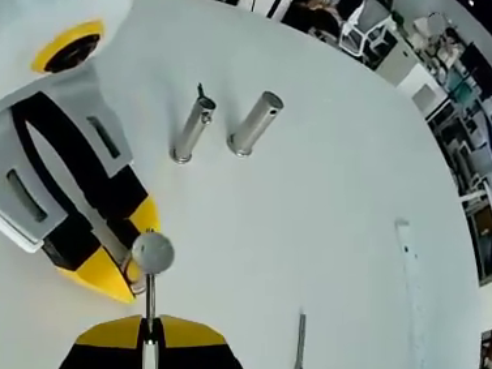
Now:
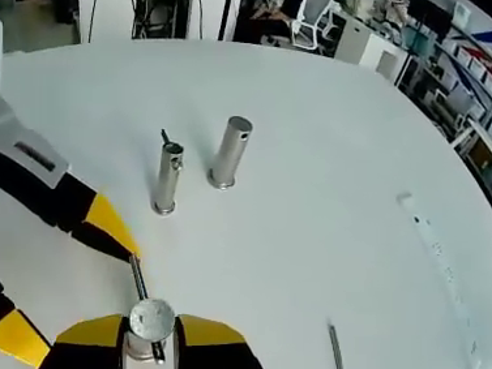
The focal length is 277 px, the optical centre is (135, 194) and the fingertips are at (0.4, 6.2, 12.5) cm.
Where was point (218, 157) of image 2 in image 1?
[243, 124]
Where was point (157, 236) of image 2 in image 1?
[170, 182]
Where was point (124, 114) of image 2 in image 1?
[164, 60]
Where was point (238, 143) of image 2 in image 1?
[265, 117]
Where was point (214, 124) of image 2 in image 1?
[245, 94]
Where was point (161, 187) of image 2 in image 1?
[184, 135]
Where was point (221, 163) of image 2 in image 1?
[244, 131]
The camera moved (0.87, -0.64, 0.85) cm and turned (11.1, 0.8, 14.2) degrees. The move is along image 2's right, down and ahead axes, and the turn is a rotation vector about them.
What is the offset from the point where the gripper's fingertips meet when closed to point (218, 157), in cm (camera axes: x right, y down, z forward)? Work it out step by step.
In image 1: (243, 124)
Lens distortion: too large to triangulate
Depth by eye ≈ 22.0 cm
Right of the camera ≈ 6.9 cm
Down from the camera ≈ -3.1 cm
Offset = (right, down, depth) − fingertips = (6.9, -3.1, 22.0) − (0.4, 6.2, 12.5) = (6.5, -9.3, 9.5) cm
Between the fingers? no
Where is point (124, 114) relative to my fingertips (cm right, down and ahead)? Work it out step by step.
In image 1: (164, 60)
Lens distortion: too large to triangulate
Depth by eye ≈ 30.1 cm
Right of the camera ≈ -1.2 cm
Down from the camera ≈ -9.1 cm
Offset = (right, down, depth) − fingertips = (-1.2, -9.1, 30.1) − (0.4, 6.2, 12.5) = (-1.6, -15.3, 17.6) cm
Between the fingers? no
